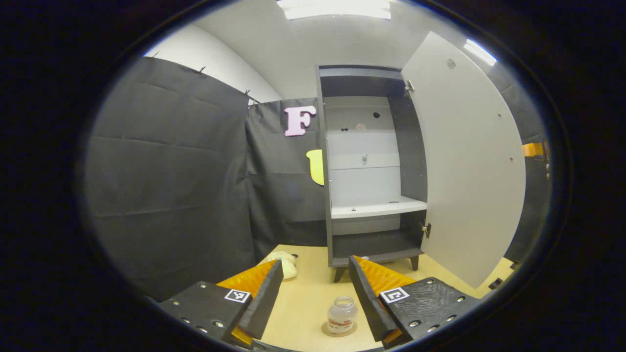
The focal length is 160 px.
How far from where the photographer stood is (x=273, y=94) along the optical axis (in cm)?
298.3

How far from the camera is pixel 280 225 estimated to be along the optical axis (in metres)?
1.139

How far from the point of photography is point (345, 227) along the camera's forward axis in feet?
2.343

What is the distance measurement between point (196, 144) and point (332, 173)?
879mm

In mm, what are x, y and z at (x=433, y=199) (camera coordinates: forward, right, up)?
(401, 404, -85)

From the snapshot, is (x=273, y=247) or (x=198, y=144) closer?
(x=198, y=144)

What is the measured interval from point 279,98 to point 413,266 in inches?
159.63

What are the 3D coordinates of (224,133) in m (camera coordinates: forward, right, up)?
(1.046, -0.691, 0.390)

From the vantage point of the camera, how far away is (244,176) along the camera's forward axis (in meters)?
1.205

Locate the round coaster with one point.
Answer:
(326, 331)

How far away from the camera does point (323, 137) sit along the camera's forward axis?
478 millimetres

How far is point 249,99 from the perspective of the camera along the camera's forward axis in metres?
1.398

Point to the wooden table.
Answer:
(303, 303)

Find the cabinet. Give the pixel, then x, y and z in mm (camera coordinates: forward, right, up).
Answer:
[371, 166], at (743, 298, 62)

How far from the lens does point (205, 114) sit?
855 mm

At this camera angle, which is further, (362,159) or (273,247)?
(273,247)

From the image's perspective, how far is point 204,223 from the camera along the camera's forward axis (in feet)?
2.492

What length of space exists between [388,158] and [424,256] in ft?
2.005

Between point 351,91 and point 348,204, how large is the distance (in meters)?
0.649

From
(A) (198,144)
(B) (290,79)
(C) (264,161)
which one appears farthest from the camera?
(B) (290,79)
